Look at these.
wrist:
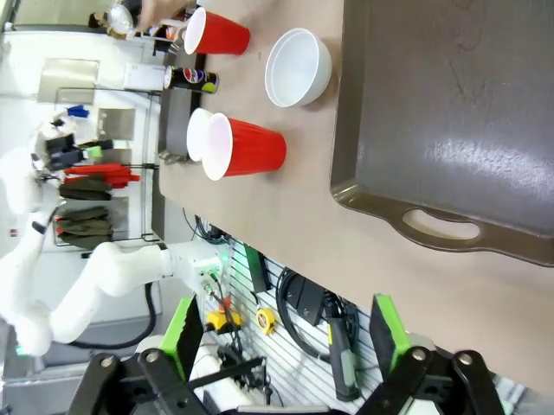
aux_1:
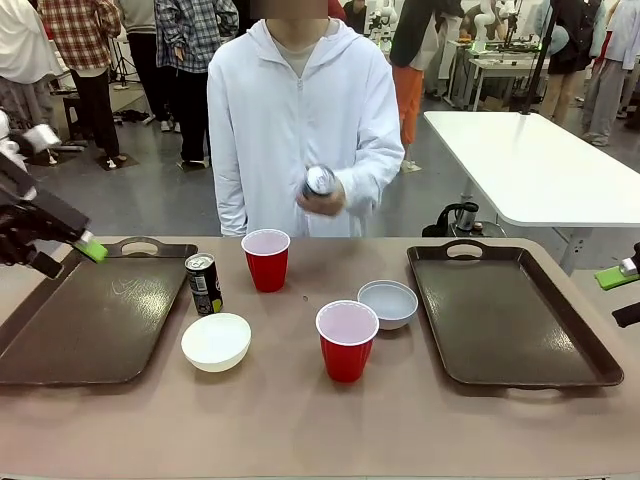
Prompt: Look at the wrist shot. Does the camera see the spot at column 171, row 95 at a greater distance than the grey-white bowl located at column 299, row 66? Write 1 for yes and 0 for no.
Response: 1

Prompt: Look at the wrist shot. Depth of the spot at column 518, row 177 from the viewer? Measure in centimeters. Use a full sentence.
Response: In camera coordinates, the spot at column 518, row 177 has a depth of 21.7 cm.

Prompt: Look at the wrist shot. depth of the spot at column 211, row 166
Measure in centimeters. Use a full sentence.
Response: From where the picture was taken, the spot at column 211, row 166 is about 46.5 cm away.

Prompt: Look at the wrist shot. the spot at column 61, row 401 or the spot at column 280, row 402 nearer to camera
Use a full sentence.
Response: Comparing the spot at column 61, row 401 with the spot at column 280, row 402, the nearer to the camera is the spot at column 280, row 402.

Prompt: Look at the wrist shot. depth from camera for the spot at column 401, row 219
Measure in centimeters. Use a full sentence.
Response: The image puts the spot at column 401, row 219 at a depth of 30.6 cm.

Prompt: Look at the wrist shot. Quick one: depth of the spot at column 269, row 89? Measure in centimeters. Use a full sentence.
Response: The spot at column 269, row 89 is at a depth of 43.2 cm.

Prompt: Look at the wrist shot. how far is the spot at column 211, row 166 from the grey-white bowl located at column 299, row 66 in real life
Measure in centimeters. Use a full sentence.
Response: The direct distance between the grey-white bowl located at column 299, row 66 and the spot at column 211, row 166 works out to 20.2 cm.

